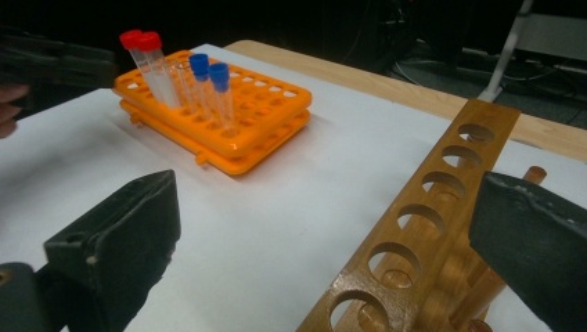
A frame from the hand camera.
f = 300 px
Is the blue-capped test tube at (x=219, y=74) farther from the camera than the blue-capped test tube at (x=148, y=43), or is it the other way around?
The blue-capped test tube at (x=148, y=43).
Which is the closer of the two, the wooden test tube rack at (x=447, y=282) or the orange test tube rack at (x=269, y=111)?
The wooden test tube rack, it seems.
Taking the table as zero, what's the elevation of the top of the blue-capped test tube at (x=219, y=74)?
It reaches 112 mm.
